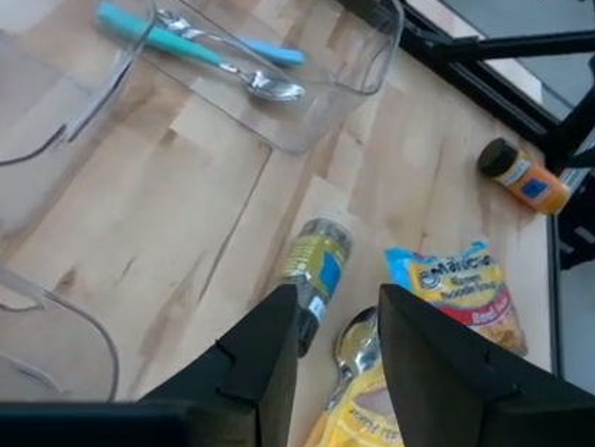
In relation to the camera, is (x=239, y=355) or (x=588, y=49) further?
(x=588, y=49)

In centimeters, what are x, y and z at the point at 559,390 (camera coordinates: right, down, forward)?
(3.4, 2.2, 6.1)

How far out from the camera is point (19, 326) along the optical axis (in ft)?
0.912

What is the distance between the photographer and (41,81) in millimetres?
353

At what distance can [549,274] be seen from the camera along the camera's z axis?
21.88 inches

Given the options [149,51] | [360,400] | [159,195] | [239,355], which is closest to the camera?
[239,355]

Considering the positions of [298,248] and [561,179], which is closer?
[298,248]

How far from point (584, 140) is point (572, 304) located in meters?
1.657

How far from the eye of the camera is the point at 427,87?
61.0 centimetres

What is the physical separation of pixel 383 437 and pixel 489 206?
0.336m

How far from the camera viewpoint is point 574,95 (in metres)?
2.886

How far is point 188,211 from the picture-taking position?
1.196ft

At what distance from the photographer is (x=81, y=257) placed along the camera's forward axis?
312 mm

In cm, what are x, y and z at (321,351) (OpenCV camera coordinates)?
(1.9, 10.0, 36.7)

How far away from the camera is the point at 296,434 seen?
1.075ft

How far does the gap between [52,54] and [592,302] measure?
2.358 m

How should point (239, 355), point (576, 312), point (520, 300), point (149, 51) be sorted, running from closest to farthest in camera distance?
1. point (239, 355)
2. point (149, 51)
3. point (520, 300)
4. point (576, 312)

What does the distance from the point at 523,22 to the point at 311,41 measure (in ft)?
10.382

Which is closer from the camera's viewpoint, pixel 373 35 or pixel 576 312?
pixel 373 35

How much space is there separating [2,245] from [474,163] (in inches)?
20.08

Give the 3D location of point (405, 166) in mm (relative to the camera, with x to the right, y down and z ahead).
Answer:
(120, -63, 517)

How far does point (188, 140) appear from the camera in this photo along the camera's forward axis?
1.291 feet

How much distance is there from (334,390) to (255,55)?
327mm
